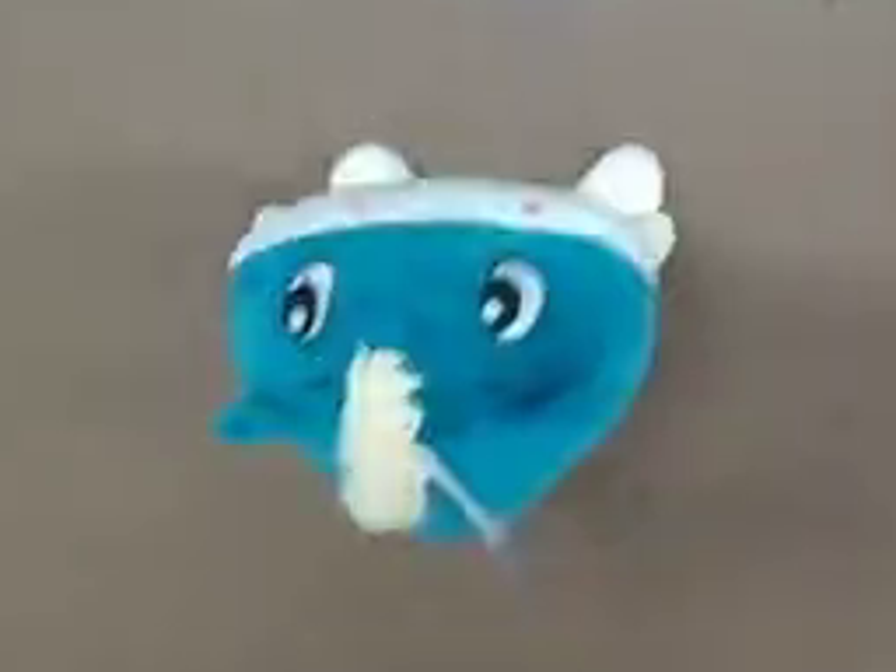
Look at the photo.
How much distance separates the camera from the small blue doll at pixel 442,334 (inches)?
roughly 15.4 inches

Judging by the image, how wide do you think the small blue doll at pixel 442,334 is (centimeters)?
roughly 13.3 centimeters

